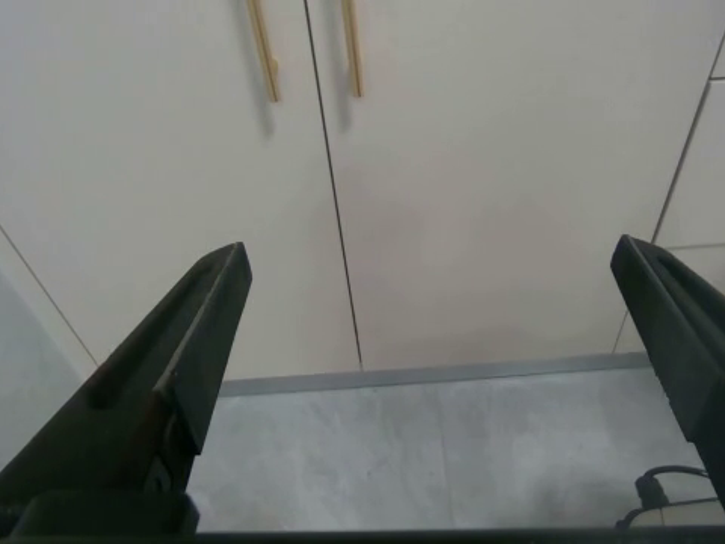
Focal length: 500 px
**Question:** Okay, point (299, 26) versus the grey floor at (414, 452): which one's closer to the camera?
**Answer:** point (299, 26)

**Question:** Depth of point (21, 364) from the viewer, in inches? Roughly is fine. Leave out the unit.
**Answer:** 25

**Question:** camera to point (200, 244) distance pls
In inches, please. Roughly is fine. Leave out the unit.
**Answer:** 24

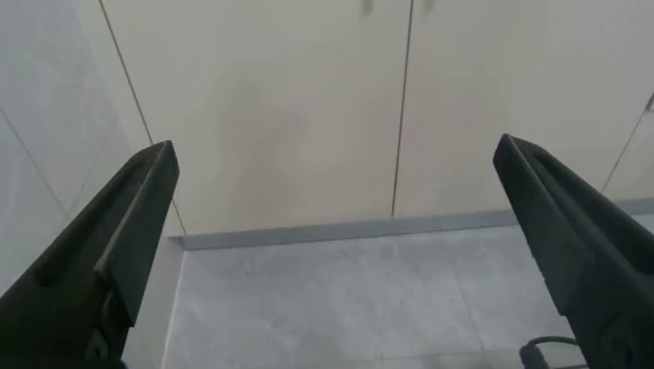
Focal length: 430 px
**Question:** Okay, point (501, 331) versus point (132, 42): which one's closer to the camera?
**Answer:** point (132, 42)

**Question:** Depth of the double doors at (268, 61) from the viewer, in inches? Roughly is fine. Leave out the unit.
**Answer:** 23

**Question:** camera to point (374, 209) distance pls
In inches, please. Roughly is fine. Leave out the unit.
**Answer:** 32

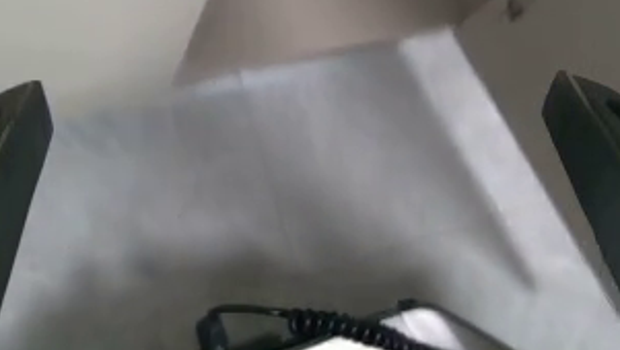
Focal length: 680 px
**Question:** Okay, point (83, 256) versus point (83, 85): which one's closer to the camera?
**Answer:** point (83, 85)

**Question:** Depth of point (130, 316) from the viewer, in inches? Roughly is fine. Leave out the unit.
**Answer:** 29

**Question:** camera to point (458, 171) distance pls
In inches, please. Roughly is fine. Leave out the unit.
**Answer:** 37

